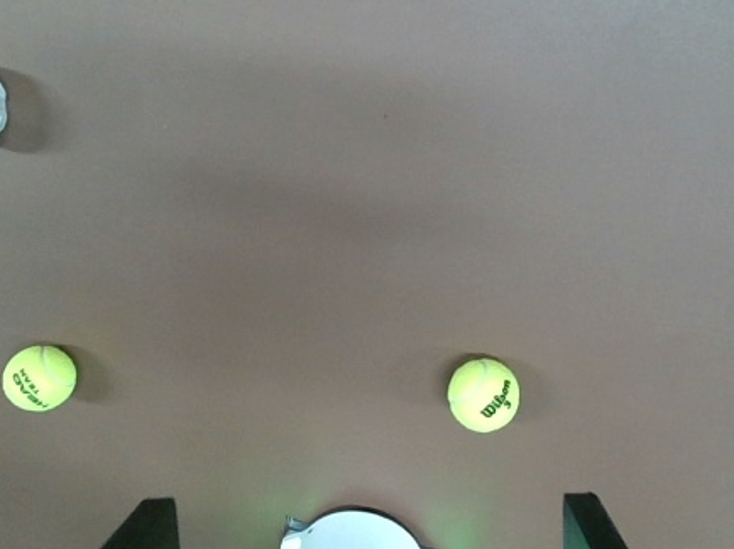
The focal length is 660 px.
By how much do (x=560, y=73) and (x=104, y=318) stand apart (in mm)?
518

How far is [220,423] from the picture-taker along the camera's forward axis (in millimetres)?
738

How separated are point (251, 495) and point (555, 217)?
475 millimetres

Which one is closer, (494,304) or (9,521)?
(494,304)

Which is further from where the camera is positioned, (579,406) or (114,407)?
(114,407)

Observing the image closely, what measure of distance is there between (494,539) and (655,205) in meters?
0.417

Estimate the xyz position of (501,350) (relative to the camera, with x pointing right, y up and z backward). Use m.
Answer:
(0.133, -0.075, -0.638)

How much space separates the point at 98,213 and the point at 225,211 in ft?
0.432

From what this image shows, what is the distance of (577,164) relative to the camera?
0.554 meters

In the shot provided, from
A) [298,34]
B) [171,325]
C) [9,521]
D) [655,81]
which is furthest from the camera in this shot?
[9,521]

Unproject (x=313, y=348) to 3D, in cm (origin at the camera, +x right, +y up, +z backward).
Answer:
(-5.3, -7.6, -67.7)

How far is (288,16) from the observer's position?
0.552 meters

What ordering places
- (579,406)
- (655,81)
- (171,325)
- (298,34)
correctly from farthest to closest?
1. (171,325)
2. (579,406)
3. (298,34)
4. (655,81)

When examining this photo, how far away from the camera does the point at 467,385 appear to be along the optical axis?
0.607 m

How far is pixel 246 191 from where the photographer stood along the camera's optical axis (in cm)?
62.2

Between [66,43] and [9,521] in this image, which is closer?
[66,43]

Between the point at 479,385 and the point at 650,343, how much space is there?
0.170 metres

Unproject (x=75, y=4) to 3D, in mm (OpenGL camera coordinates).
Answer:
(-253, 236, -583)

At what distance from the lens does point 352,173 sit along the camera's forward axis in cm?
59.5

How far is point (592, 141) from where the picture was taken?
0.544 m

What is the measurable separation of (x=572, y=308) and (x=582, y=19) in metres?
0.257

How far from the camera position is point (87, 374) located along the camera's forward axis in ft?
2.441

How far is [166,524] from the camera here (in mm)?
147
